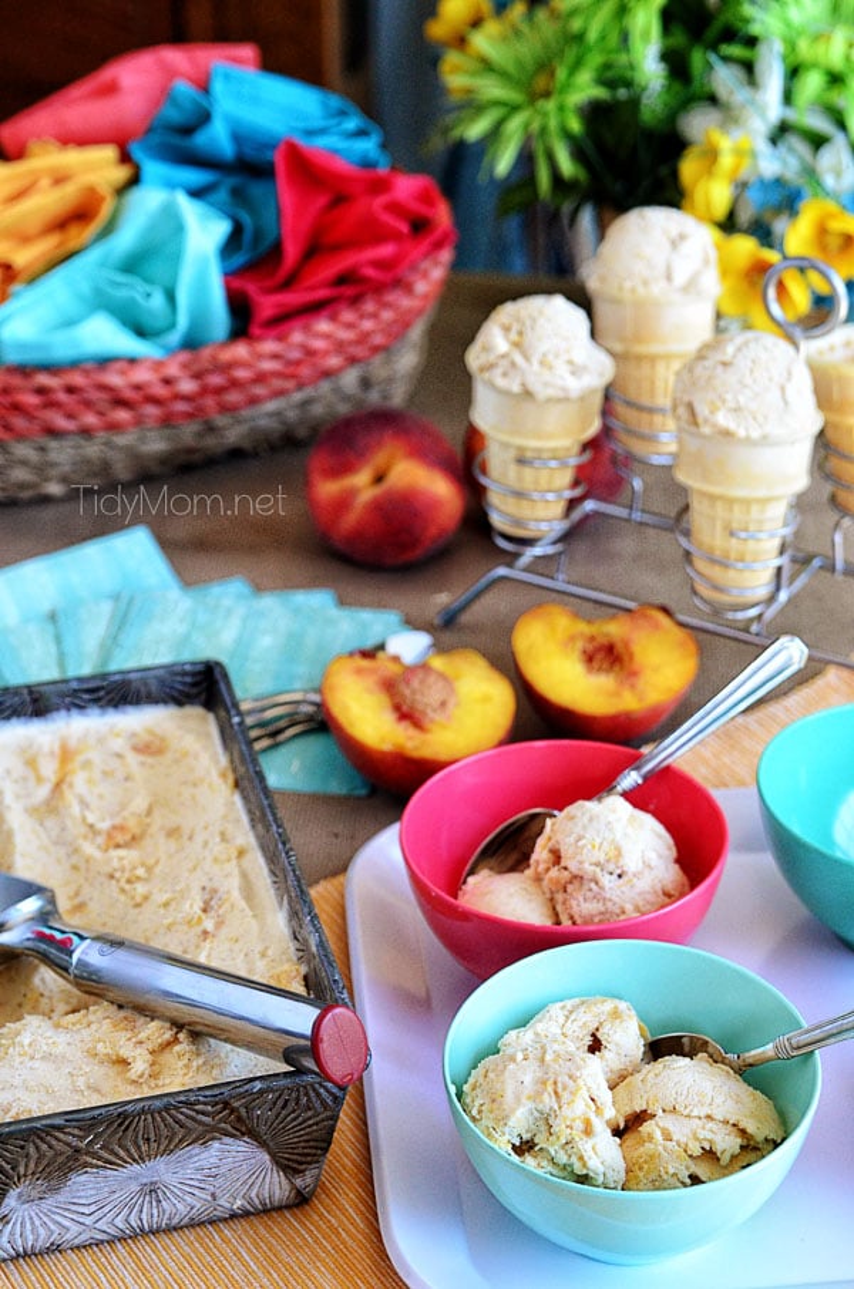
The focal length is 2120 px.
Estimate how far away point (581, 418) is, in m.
0.90
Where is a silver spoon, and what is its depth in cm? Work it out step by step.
Location: (659, 756)
Edges: (460, 884), (807, 650)
Size in the image = sqrt((807 - 460)^2 + (884 - 650)^2) = 419 px
True size: about 14.8 cm
Depth = focal length * true size / size in the image = 2120 * 14.8 / 419 = 74.9 cm
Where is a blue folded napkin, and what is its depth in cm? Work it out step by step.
Location: (246, 145)
Edges: (141, 168), (377, 125)
Size in the image = sqrt((377 - 141)^2 + (168 - 125)^2) = 240 px
True size: about 12.6 cm
Depth = focal length * true size / size in the image = 2120 * 12.6 / 240 = 111.3 cm
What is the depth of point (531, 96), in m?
1.12
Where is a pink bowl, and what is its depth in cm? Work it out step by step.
Location: (554, 787)
Edges: (403, 852), (728, 833)
Size in the image = sqrt((728 - 403)^2 + (852 - 833)^2) = 326 px
True size: about 11.4 cm
Depth = focal length * true size / size in the image = 2120 * 11.4 / 326 = 74.1 cm
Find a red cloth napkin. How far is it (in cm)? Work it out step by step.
Location: (338, 235)
Edges: (232, 300), (429, 178)
Size in the image = sqrt((429 - 232)^2 + (300 - 178)^2) = 232 px
True size: about 11.7 cm
Depth = focal length * true size / size in the image = 2120 * 11.7 / 232 = 106.9 cm
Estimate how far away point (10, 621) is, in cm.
96.2
